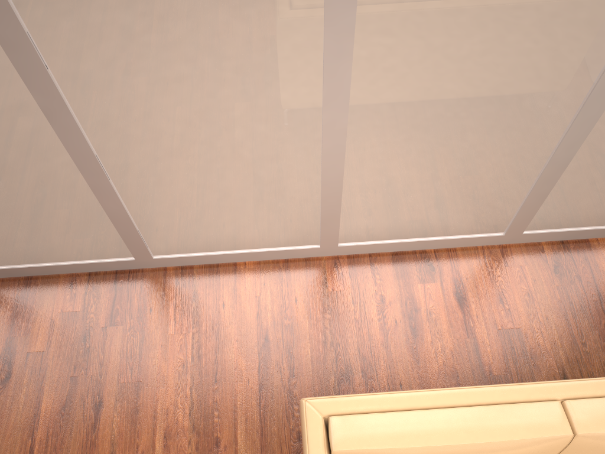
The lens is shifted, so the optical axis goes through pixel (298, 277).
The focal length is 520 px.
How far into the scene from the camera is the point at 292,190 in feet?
7.89

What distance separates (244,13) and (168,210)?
111 cm

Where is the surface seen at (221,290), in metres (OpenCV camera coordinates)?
(-0.43, 0.07, 2.91)

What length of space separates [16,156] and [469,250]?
7.60ft

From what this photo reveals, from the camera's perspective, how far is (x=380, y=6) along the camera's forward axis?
1.61 m

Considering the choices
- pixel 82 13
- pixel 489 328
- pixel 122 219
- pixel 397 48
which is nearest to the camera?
pixel 82 13

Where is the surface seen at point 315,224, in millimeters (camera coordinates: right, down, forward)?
(85, -271, 2678)

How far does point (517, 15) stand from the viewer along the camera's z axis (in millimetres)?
1663

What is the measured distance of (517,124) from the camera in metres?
2.11

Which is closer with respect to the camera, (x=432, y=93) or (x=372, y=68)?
(x=372, y=68)

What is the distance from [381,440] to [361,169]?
117 cm

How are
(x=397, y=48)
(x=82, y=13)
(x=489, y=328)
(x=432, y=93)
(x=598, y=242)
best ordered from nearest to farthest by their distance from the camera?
(x=82, y=13)
(x=397, y=48)
(x=432, y=93)
(x=489, y=328)
(x=598, y=242)

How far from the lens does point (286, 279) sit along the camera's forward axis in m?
2.93

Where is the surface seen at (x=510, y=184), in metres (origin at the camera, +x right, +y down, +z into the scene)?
(1.00, -0.44, 2.47)

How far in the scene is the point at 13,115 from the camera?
1.91m

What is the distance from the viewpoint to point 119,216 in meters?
2.49

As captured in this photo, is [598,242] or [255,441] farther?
[598,242]

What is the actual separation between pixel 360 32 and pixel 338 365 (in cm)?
160

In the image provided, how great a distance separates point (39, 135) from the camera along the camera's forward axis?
6.56ft

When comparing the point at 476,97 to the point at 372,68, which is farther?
the point at 476,97

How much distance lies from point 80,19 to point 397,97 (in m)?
1.10

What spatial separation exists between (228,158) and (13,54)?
2.74ft

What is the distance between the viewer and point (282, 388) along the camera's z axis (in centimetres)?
264
